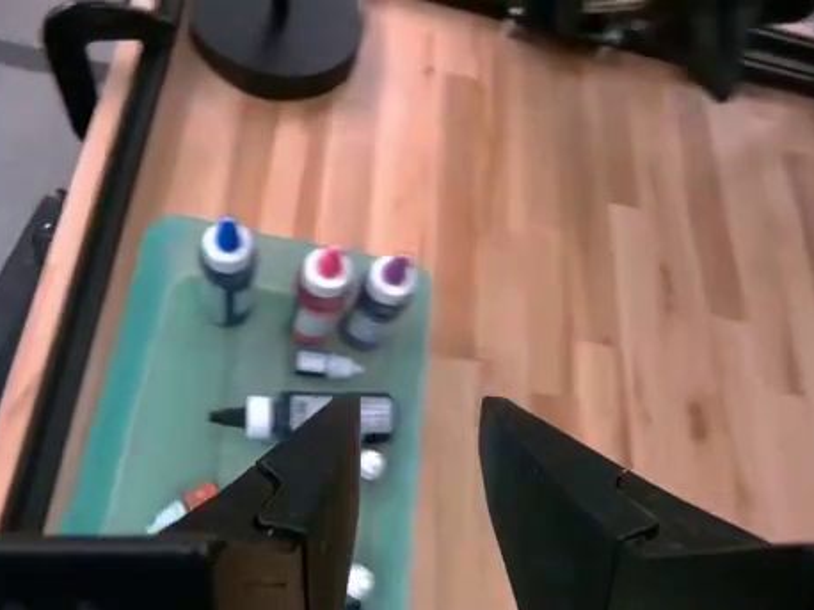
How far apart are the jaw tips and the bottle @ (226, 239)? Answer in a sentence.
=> Measured from the fingertips, the bottle @ (226, 239) is 257 mm away.
